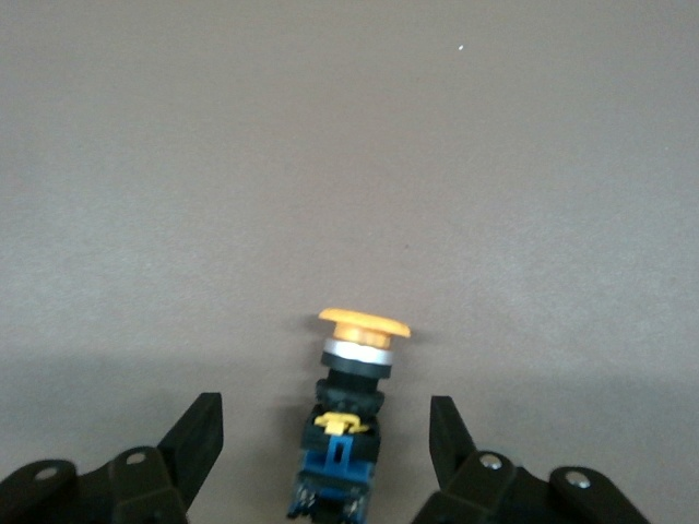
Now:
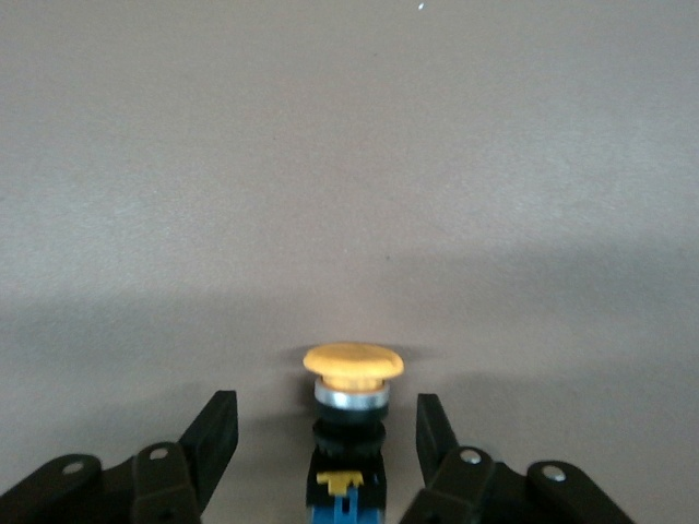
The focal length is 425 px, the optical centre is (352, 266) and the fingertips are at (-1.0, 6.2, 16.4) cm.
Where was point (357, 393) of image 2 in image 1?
[365, 346]
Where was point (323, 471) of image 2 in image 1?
[323, 413]
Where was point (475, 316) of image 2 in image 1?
[482, 311]
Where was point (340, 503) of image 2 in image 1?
[334, 447]
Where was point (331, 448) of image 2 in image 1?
[332, 397]
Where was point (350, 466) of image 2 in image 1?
[349, 412]
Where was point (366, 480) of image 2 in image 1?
[362, 427]
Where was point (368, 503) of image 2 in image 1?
[361, 456]
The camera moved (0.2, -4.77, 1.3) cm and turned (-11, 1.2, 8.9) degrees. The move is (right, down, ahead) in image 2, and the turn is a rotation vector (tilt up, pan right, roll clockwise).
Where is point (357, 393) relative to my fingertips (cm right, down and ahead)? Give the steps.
Match in image 1: (365, 346)
Lens distortion: small
With the camera's turn undone = (365, 346) rotated by (11, -1.2, -8.9) degrees = (362, 262)
Parallax in y = 262 - 393 = -131 px
Pixels from centre = 262 - 266 = -4 px
Depth = (focal length · move down - pixels from centre · move ahead) / parallax = (425 · (-4.77) - (-4) · 1.3) / (-131) = (-2027.25 - (-5.2)) / (-131) = -2022.05 / (-131) = 15.4 cm
Right of the camera = (x - centre x) · depth / focal length = (357 - 352) · 15.4 / 425 = 0.2 cm
Down from the camera = (y - centre y) · depth / focal length = (393 - 266) · 15.4 / 425 = 4.6 cm
From the fingertips = (right, down, depth) - fingertips = (0.2, 4.6, 15.4) - (-1.0, 6.2, 16.4) = (1.2, -1.6, -1.0) cm
Between the fingers? maybe
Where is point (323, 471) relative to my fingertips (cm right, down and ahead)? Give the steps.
Match in image 1: (323, 413)
Lens distortion: small
With the camera's turn undone = (323, 413) rotated by (11, -1.2, -8.9) degrees = (332, 330)
Parallax in y = 330 - 471 = -141 px
Pixels from centre = 330 - 266 = 64 px
Depth = (focal length · move down - pixels from centre · move ahead) / parallax = (425 · (-4.77) - 64 · 1.3) / (-141) = (-2027.25 - 83.2) / (-141) = -2110.45 / (-141) = 15.0 cm
Right of the camera = (x - centre x) · depth / focal length = (323 - 352) · 15.0 / 425 = -1.0 cm
Down from the camera = (y - centre y) · depth / focal length = (471 - 266) · 15.0 / 425 = 7.2 cm
From the fingertips = (right, down, depth) - fingertips = (-1.0, 7.2, 15.0) - (-1.0, 6.2, 16.4) = (0.0, 1.0, -1.4) cm
Between the fingers? yes
